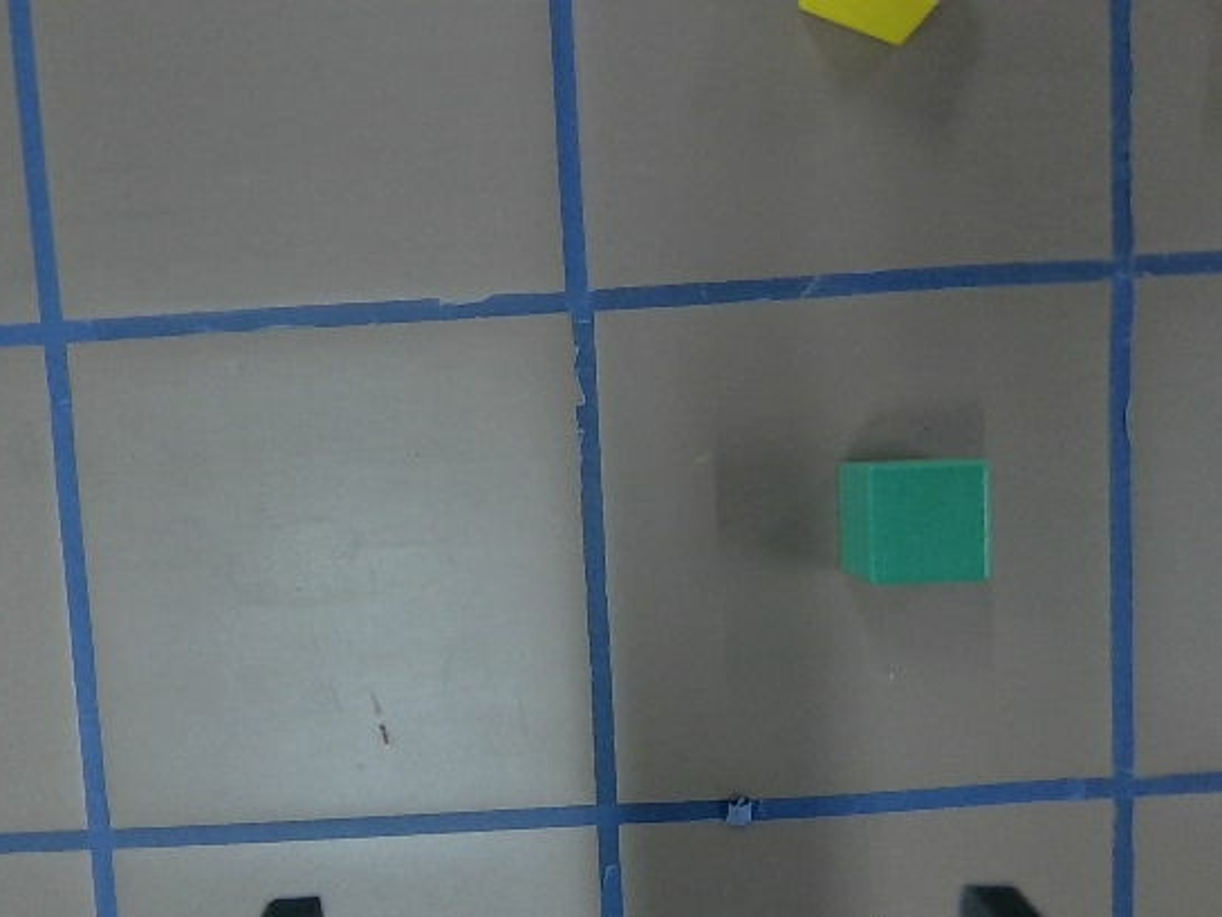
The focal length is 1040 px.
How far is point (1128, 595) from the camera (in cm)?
47.5
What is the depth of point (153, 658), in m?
0.484
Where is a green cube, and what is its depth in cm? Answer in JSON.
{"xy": [918, 523], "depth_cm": 42.4}
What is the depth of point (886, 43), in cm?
45.4
